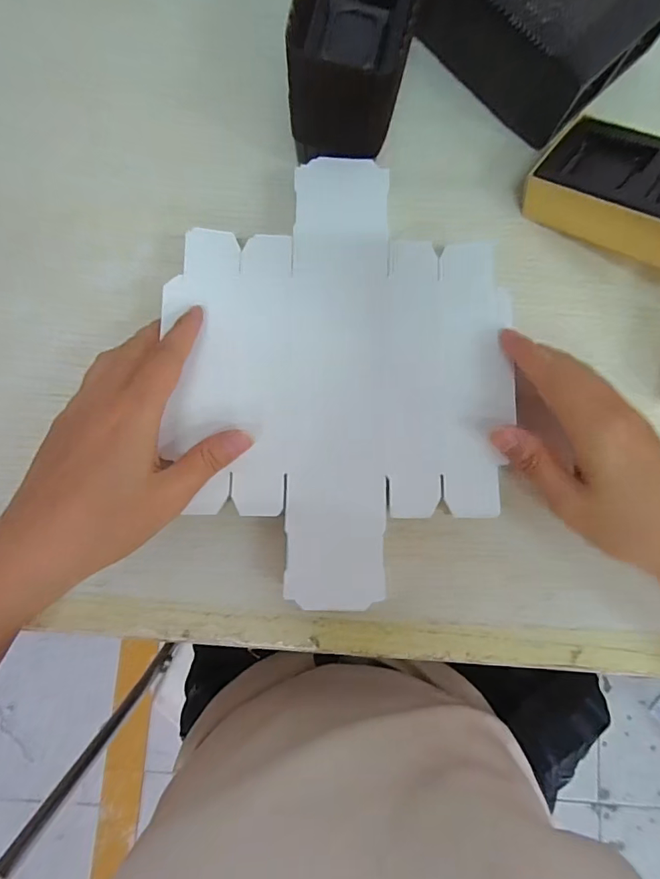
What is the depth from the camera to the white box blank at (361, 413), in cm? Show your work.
Edges: (338, 159), (338, 611)
True size across the line of sight ≈ 25.2 cm
Size in pixels = 611 - 159 = 452 px
Focal length ≈ 470 px
Depth = focal length · true size / size in pixels = 470 · 25.2 / 452 = 26.2 cm
